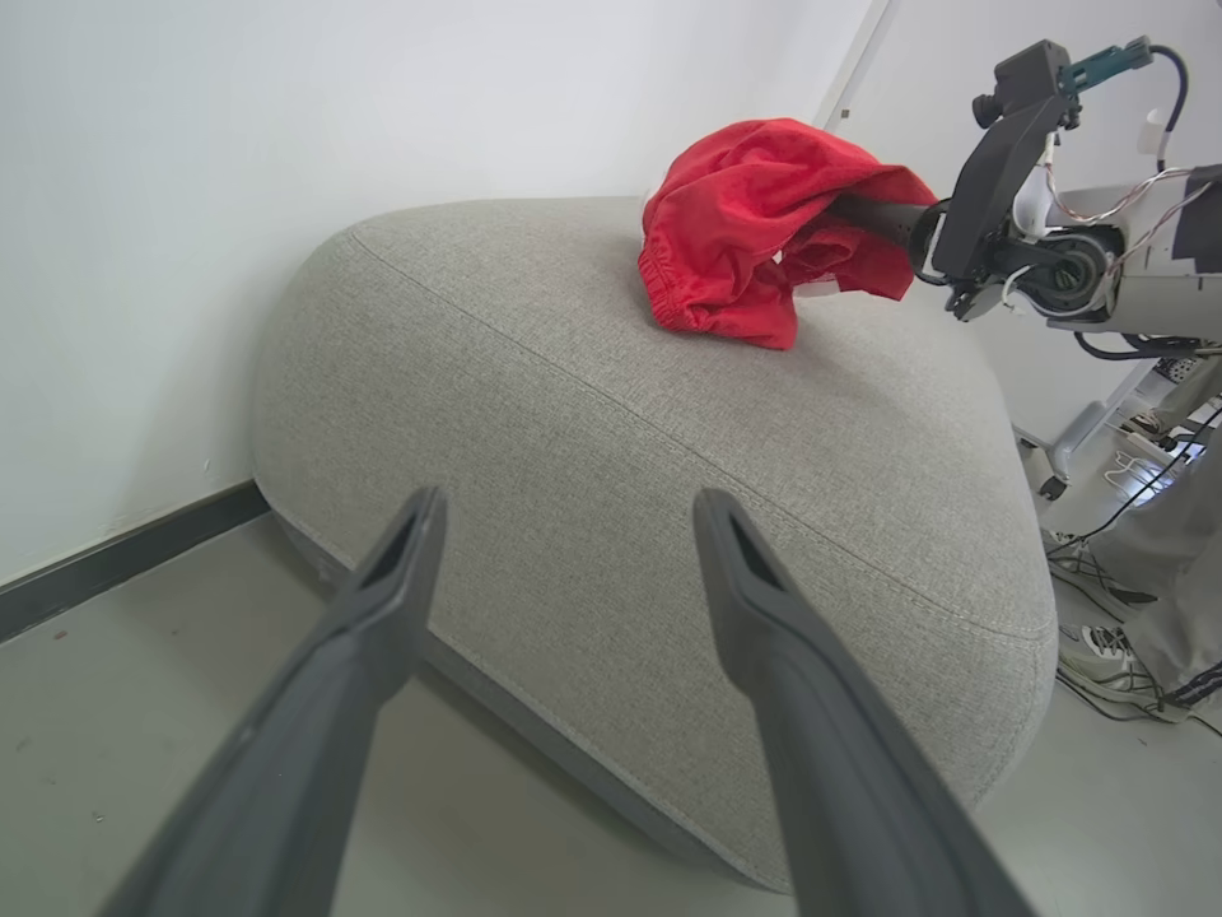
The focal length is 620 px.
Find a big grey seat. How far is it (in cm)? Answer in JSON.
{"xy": [643, 420], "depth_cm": 35.8}
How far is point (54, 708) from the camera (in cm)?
41.5
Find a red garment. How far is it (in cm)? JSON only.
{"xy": [745, 229], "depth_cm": 37.1}
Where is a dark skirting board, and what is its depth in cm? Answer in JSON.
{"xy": [8, 611], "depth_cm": 42.7}
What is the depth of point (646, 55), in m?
0.69
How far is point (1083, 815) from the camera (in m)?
0.72
